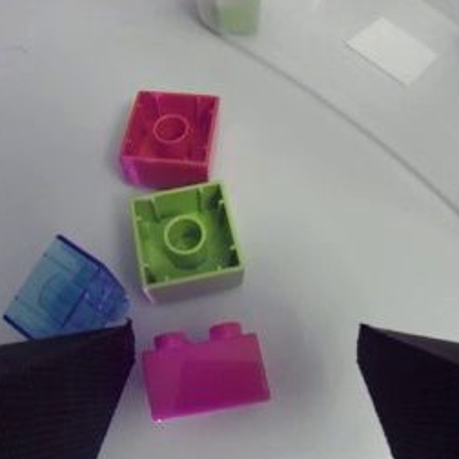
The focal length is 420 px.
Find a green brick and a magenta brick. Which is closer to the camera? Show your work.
Green brick: pixel (184, 235), depth: about 13.6 cm
Magenta brick: pixel (208, 370), depth: about 10.4 cm
Comparison: 10.4 < 13.6
Closer to the camera: magenta brick
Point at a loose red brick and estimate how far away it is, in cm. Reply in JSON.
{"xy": [170, 130], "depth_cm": 15.0}
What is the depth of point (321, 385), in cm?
13.4
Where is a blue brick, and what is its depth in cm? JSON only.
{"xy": [64, 286], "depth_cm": 10.9}
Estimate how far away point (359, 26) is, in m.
0.206
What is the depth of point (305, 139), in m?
0.173
